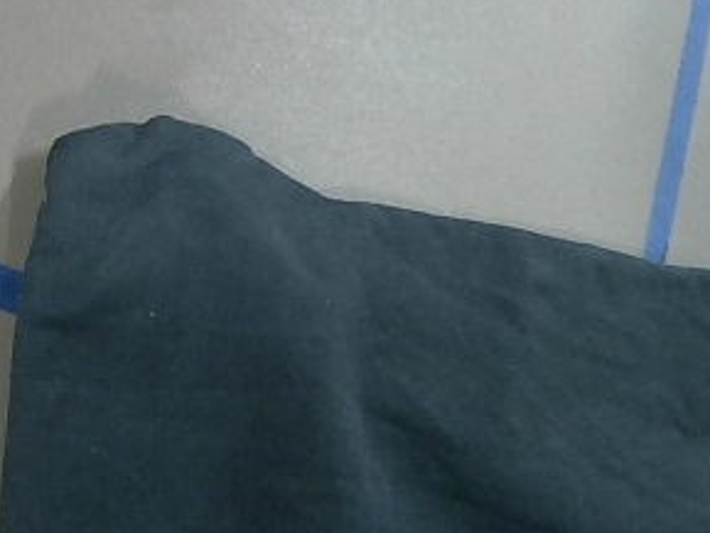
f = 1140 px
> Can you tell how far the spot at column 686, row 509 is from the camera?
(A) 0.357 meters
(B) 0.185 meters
A
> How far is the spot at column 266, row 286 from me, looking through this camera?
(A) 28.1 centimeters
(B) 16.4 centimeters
A
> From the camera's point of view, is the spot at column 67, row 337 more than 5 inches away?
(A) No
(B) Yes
B
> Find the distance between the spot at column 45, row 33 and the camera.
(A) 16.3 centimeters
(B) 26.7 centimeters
B
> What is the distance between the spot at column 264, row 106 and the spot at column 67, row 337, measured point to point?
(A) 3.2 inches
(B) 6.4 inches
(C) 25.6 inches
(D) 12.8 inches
A
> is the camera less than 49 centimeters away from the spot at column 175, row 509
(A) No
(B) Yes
B
